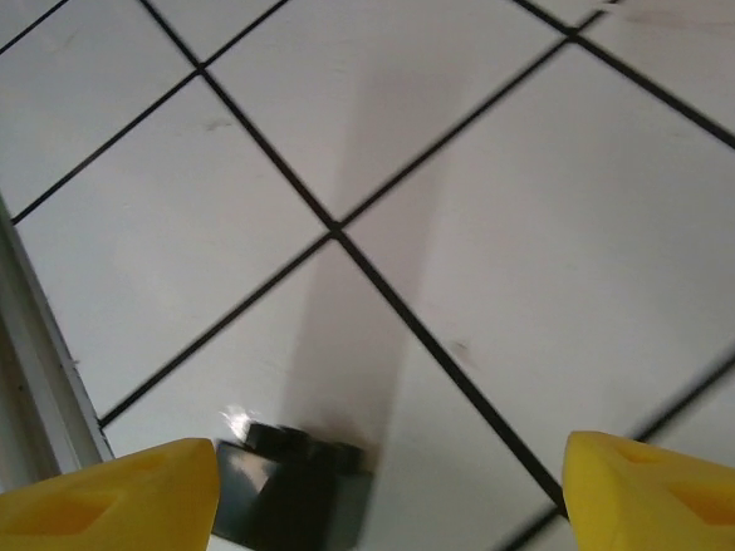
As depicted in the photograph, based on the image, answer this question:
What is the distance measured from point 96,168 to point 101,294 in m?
0.056

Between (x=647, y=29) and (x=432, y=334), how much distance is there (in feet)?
0.385

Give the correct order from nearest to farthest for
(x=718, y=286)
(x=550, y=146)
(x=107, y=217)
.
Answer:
(x=718, y=286), (x=550, y=146), (x=107, y=217)

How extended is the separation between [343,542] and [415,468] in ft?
0.083

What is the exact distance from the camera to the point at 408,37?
17.8cm

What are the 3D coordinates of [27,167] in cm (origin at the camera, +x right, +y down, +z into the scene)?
(-14.4, -4.6, 21.1)

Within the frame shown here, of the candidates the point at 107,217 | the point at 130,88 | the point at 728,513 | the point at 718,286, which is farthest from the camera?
the point at 130,88

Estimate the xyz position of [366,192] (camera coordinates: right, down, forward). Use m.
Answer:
(0.000, -0.027, 0.161)

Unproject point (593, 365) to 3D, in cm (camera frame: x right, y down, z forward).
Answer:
(5.8, 2.3, 12.5)

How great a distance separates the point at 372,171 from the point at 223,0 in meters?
0.116

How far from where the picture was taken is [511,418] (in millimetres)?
127

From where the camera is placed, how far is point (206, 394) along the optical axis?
0.501 ft

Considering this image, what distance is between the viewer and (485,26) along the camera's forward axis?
170mm

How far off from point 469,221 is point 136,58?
16.6cm

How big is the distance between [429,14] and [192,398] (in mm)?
155

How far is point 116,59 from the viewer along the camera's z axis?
219 mm

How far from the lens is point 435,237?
14.9cm

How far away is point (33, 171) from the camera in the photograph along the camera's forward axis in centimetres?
20.9

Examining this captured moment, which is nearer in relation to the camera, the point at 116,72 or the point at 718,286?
the point at 718,286

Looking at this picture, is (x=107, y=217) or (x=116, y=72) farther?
(x=116, y=72)

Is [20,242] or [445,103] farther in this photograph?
[20,242]

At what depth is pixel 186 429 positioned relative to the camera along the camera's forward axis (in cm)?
15.1

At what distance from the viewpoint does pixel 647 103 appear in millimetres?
145
